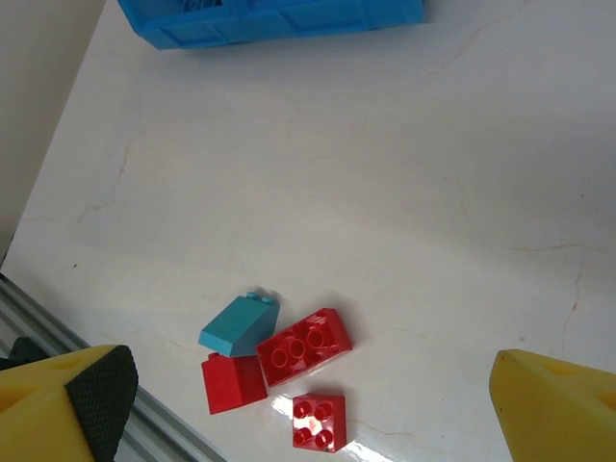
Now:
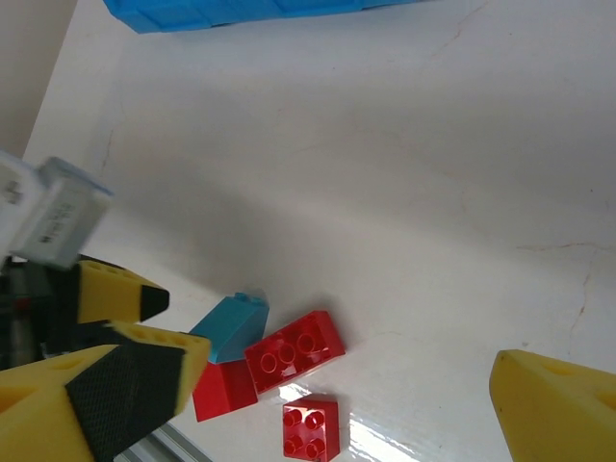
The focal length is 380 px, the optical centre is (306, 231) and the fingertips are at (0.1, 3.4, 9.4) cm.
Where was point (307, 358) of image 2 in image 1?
[316, 354]
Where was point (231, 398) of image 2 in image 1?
[243, 392]
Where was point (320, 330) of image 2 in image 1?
[330, 327]
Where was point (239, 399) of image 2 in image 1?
[250, 393]
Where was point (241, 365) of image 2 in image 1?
[252, 360]
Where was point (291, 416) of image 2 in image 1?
[300, 408]
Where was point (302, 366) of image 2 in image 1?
[312, 360]
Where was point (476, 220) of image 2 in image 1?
[475, 224]
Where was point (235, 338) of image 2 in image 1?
[247, 334]
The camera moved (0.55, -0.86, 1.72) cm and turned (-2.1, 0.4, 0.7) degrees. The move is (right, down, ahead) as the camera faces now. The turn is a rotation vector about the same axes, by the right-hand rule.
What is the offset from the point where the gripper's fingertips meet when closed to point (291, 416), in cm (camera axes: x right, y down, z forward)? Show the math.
Match in image 1: (300, 408)
Lens distortion: small
Without the rotation = (300, 408) rotated by (2.1, -0.4, -0.7) degrees = (300, 391)
Parallax in y = 391 - 416 = -25 px
Pixels from centre = 391 - 231 = 160 px
Depth = (focal length * move down - pixels from centre * move ahead) / parallax = (380 * (-0.86) - 160 * 1.72) / (-25) = (-326.8 - 275.2) / (-25) = -602 / (-25) = 24.1 cm
Right of the camera ~ -1.0 cm
Down from the camera ~ 11.9 cm
Offset = (right, down, depth) - fingertips = (-1.0, 11.9, 24.1) - (0.1, 3.4, 9.4) = (-1.1, 8.5, 14.7) cm
Would the fingertips close on that exact spot? no
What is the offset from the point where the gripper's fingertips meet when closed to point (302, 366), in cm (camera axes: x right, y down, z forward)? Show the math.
Match in image 1: (312, 360)
Lens distortion: small
Without the rotation = (312, 360) rotated by (2.1, -0.4, -0.7) degrees = (311, 345)
Parallax in y = 345 - 366 = -21 px
Pixels from centre = 345 - 231 = 114 px
Depth = (focal length * move down - pixels from centre * move ahead) / parallax = (380 * (-0.86) - 114 * 1.72) / (-21) = (-326.8 - 196.08) / (-21) = -522.88 / (-21) = 24.9 cm
Right of the camera = (x - centre x) * depth / focal length = (302 - 306) * 24.9 / 380 = -0.3 cm
Down from the camera = (y - centre y) * depth / focal length = (366 - 231) * 24.9 / 380 = 8.8 cm
Offset = (right, down, depth) - fingertips = (-0.3, 8.8, 24.9) - (0.1, 3.4, 9.4) = (-0.4, 5.4, 15.5) cm
Would the fingertips close on that exact spot? no
